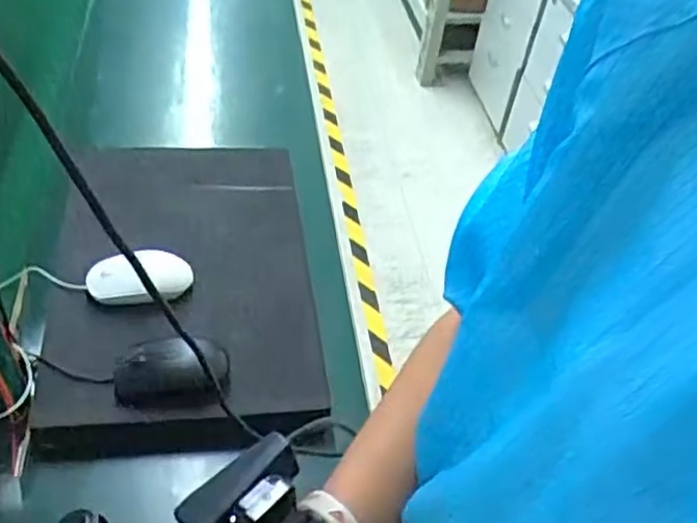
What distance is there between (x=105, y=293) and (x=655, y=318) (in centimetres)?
60.0

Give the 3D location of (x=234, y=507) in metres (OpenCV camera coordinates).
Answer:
(-0.059, 0.128, 0.356)

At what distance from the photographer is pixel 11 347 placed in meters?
0.635

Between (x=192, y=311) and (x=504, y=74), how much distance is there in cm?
166.1

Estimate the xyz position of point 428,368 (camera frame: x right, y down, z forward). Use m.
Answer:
(0.048, 0.065, 0.423)

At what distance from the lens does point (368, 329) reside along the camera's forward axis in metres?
1.666

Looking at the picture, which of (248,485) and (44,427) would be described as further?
(44,427)

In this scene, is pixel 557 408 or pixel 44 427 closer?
pixel 557 408

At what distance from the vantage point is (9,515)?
60.5cm

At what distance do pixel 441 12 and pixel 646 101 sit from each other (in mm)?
2252

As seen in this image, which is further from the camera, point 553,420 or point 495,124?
point 495,124

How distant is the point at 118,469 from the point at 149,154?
409 millimetres

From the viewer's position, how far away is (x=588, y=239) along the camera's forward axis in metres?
0.274

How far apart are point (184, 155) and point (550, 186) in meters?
0.677

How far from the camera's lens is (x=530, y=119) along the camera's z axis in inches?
75.78

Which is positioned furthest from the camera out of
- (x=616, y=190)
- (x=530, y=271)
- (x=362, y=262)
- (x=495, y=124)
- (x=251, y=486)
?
(x=495, y=124)

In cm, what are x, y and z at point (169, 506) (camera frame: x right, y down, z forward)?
(-17.0, 23.2, 64.3)

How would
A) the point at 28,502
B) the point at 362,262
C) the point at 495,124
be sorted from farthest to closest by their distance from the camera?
1. the point at 495,124
2. the point at 362,262
3. the point at 28,502

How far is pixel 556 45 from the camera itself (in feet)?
6.205

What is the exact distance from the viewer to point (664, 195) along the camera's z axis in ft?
0.789

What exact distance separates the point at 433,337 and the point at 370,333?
1.242 meters

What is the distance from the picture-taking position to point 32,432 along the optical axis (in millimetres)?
630

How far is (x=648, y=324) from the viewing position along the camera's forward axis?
9.02 inches
